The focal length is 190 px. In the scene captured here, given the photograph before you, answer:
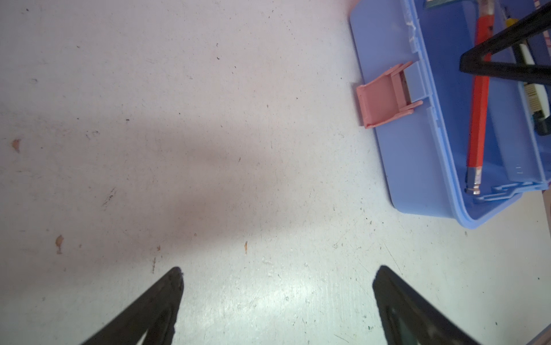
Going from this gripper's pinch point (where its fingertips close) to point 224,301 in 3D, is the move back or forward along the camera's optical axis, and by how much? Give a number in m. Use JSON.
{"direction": "forward", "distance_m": 0.062}

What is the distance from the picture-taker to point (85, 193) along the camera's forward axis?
0.131m

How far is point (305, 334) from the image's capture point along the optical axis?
179 millimetres

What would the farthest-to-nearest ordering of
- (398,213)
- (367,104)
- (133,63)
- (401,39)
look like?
(398,213) > (367,104) > (401,39) > (133,63)

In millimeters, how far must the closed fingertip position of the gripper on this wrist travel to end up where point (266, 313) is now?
99

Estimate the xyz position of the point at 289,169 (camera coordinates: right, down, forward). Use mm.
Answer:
(12, 0, 191)

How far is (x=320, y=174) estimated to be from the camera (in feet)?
0.673

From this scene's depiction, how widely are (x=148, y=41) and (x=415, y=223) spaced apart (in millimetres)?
342

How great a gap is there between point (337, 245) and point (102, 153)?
0.708 ft

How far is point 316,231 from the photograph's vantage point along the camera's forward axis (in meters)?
0.195

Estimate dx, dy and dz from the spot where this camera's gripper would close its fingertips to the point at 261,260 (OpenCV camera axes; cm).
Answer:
(-1.4, 2.5, 7.7)

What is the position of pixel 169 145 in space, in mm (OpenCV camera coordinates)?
(-86, -18, 154)

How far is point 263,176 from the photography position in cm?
18.0

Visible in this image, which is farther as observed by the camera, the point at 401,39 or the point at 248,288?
the point at 401,39

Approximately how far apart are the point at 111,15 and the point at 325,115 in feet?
0.664

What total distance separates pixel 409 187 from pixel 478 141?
71mm

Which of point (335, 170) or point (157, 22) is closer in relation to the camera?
point (157, 22)

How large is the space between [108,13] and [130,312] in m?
0.195

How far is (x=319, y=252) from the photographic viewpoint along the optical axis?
0.636ft

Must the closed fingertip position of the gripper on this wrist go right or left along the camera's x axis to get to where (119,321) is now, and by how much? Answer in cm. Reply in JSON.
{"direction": "left", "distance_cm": 5.0}

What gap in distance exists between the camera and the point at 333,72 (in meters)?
0.228

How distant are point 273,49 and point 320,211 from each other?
164 millimetres

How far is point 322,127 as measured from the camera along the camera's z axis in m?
0.213

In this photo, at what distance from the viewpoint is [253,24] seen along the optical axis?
0.641 feet

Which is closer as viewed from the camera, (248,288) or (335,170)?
(248,288)

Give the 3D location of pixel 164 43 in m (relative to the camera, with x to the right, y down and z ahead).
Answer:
(-0.094, -0.098, 0.161)

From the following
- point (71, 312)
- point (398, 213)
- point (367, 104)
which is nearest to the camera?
point (71, 312)
